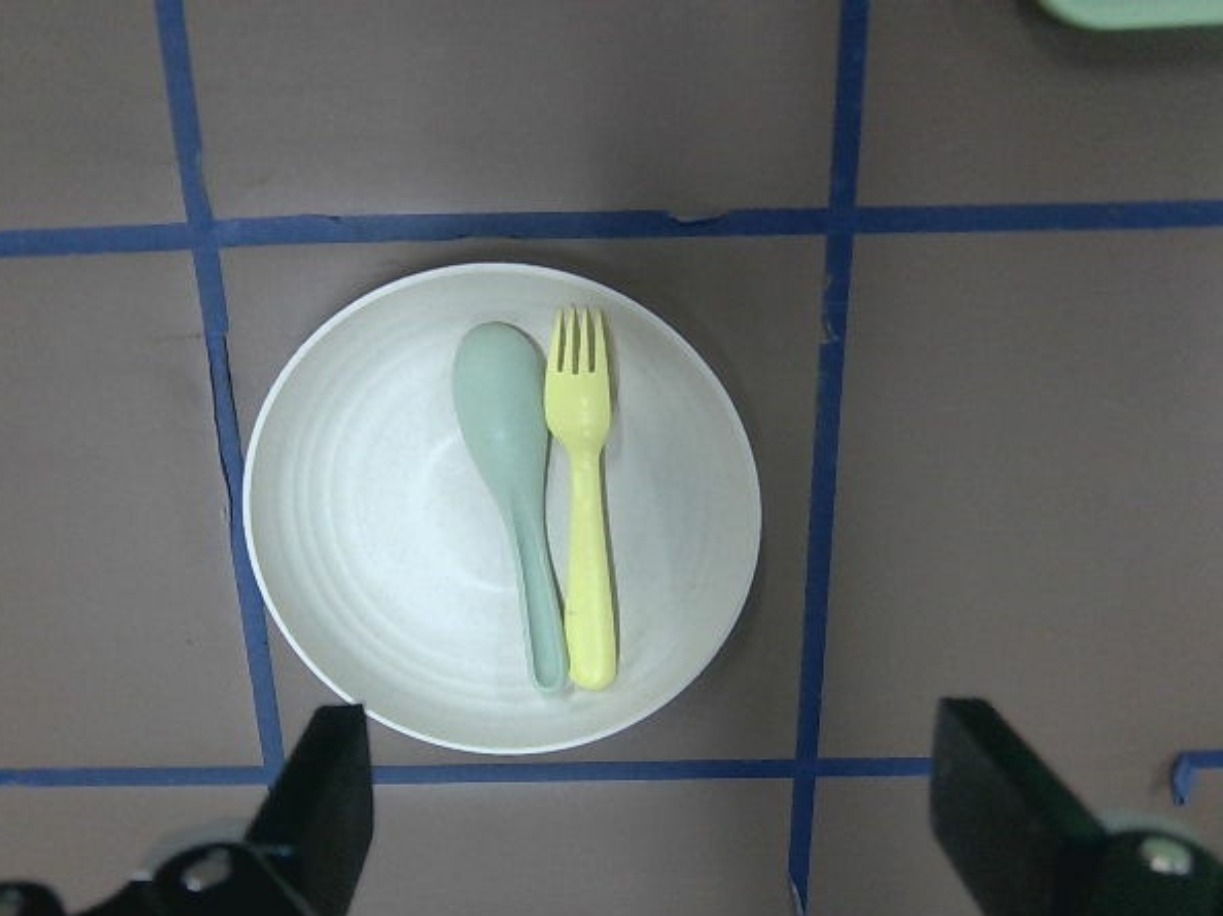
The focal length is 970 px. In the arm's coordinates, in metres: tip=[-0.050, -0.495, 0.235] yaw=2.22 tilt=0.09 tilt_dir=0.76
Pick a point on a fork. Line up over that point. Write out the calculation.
Fork: at (579, 361)
Where the gripper would land: (616, 417)
Error right in the image ~ -0.013 m
Error up in the image ~ 0.024 m
Image right, in the arm's axes = (cos(yaw), sin(yaw)) = (cos(2.22), sin(2.22)) = (-0.605, 0.797)
Image up, in the arm's axes = (-sin(yaw), cos(yaw)) = (-0.797, -0.605)
Move = error right * image right + error up * image up = -0.013 * (-0.605, 0.797) + 0.024 * (-0.797, -0.605) = (-0.011, -0.025) m
Target = tip + move = (-0.050, -0.495) + (-0.011, -0.025) = (-0.061, -0.520) m
Distance to move = sqrt((-0.011)**2 + (-0.025)**2) = 0.027 m
Lined up before the move (within 0.02 m)? 0.027 >= 0.02, so no
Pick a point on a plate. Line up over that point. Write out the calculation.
Plate: at (379, 544)
Where the gripper would land: (616, 417)
Error right in the image ~ -0.098 m
Error up in the image ~ -0.054 m
Image right, in the arm's axes = (cos(yaw), sin(yaw)) = (cos(2.22), sin(2.22)) = (-0.605, 0.797)
Image up, in the arm's axes = (-sin(yaw), cos(yaw)) = (-0.797, -0.605)
Move = error right * image right + error up * image up = -0.098 * (-0.605, 0.797) + (-0.054) * (-0.797, -0.605) = (0.102, -0.045) m
Target = tip + move = (-0.050, -0.495) + (0.102, -0.045) = (0.052, -0.540) m
Distance to move = sqrt(0.102**2 + (-0.045)**2) = 0.111 m
Lined up before the move (within 0.02 m)? 0.111 >= 0.02, so no
